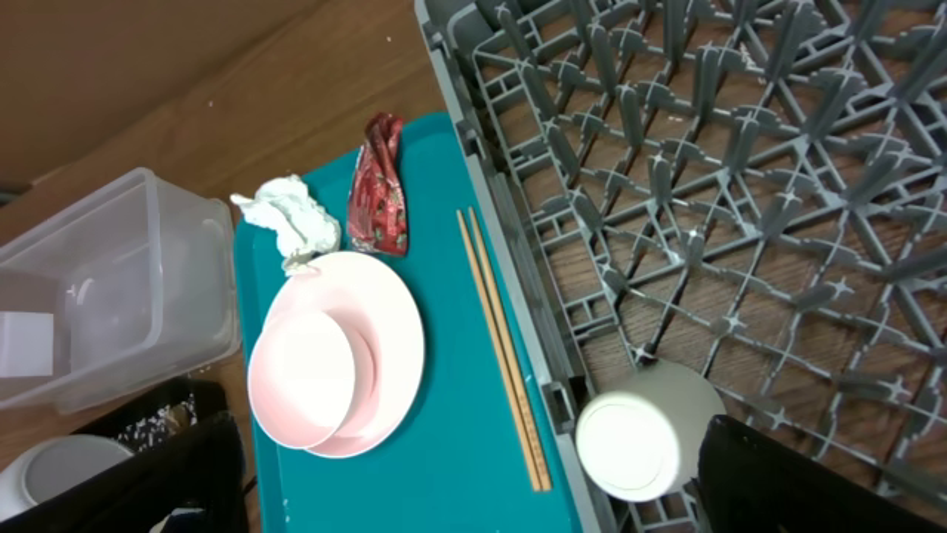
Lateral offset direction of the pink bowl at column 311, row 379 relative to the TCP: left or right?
Left
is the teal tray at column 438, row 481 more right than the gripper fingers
No
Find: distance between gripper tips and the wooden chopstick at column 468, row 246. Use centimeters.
Approximately 33.4 cm
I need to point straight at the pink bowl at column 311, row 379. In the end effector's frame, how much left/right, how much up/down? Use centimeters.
15.2 cm to the left, 21.7 cm down
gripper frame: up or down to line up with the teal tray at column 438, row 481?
Down
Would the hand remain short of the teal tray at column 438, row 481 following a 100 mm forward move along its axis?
Yes
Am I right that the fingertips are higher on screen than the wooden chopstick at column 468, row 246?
No
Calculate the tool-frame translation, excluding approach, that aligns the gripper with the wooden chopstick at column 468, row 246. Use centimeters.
0.3 cm to the left, 9.1 cm down
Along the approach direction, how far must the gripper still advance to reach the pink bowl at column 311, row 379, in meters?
Approximately 0.296 m
